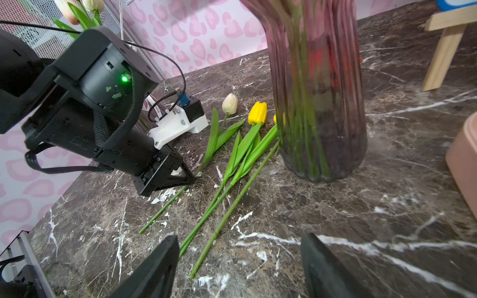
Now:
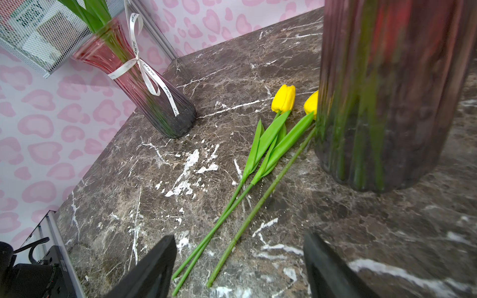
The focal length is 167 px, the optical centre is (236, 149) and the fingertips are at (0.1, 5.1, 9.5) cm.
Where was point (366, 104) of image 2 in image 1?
[308, 118]
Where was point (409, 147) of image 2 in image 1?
[343, 147]
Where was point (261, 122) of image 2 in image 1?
[240, 133]
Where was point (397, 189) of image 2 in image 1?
[340, 178]
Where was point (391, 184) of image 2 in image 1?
[334, 174]
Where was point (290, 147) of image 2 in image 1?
[263, 152]
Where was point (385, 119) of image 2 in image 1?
[322, 128]
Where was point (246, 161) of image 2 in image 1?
[226, 166]
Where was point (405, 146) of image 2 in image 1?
[340, 147]
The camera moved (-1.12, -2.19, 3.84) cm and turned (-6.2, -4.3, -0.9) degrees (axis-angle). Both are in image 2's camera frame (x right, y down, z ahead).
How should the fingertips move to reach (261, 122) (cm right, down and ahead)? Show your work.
Match in image 1: (240, 133)
Lens distortion: small
Without the rotation = (240, 133) rotated by (6.2, 4.3, 0.9) degrees = (253, 115)
Shift in x = 253 − 261 = -8 px, too small to triangulate
Depth by eye ≈ 29.1 cm
Right of the camera ≈ 4.3 cm
Down from the camera ≈ -4.4 cm
Offset = (right, down, depth) − fingertips = (4.3, -4.4, 29.1) − (0.1, 5.1, 9.5) = (4.2, -9.5, 19.6) cm
Between the fingers? no
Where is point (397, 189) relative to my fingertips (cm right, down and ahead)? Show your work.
Match in image 1: (340, 178)
Lens distortion: small
Without the rotation = (340, 178) rotated by (6.2, 4.3, 0.9) degrees = (356, 162)
Shift in x = 356 − 397 = -41 px
Pixels from centre = 356 − 236 = 120 px
Depth = (focal length × move right − pixels from centre × move ahead) / shift = (167 × (-1.12) − 120 × 3.84) / (-41) = (-187.04 − 460.8) / (-41) = -647.84 / (-41) = 15.8 cm
Right of the camera ≈ 15.3 cm
Down from the camera ≈ 3.5 cm
Offset = (right, down, depth) − fingertips = (15.3, 3.5, 15.8) − (0.1, 5.1, 9.5) = (15.2, -1.6, 6.3) cm
Between the fingers? no
